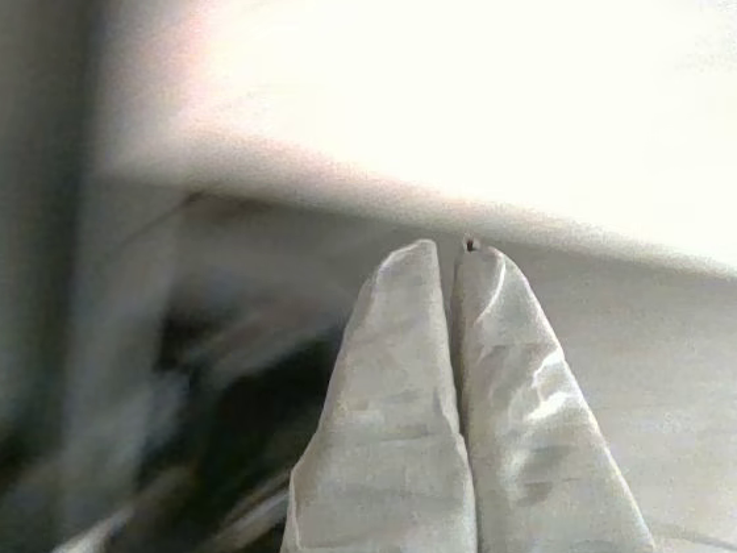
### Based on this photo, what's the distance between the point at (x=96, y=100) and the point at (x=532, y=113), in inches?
approx. 8.2 inches

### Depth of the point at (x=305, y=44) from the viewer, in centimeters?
approx. 38.8 centimeters

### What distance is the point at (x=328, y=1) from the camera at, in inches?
approx. 15.1 inches

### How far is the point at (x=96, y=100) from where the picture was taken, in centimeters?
approx. 41.8 centimeters

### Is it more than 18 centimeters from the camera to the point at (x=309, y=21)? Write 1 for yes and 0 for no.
1

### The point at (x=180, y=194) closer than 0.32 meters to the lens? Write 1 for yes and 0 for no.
0

